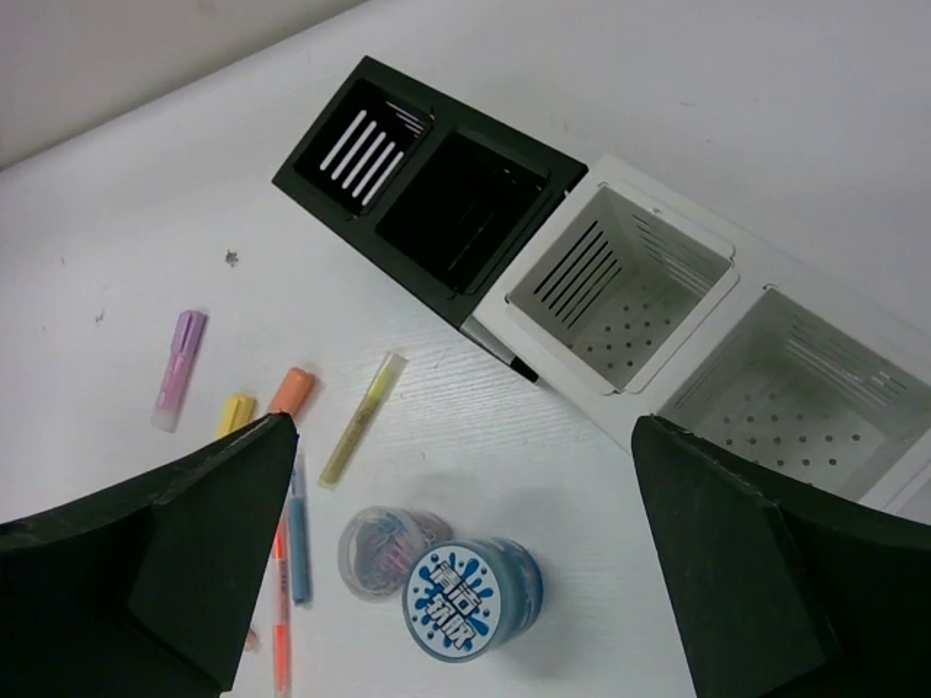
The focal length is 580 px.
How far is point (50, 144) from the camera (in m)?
0.79
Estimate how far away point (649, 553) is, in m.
0.34
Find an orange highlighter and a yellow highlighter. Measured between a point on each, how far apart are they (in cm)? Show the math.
Orange highlighter: at (293, 393), depth ≈ 47.1 cm
Yellow highlighter: at (389, 371), depth ≈ 44.9 cm
Difference across the image ≈ 8.4 cm
Depth difference = 47.1 − 44.9 = 2.2 cm
Distance = √(difference across the image² + depth difference²) = √(8.4² + 2.2²) = 8.7 cm
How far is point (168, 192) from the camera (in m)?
0.65
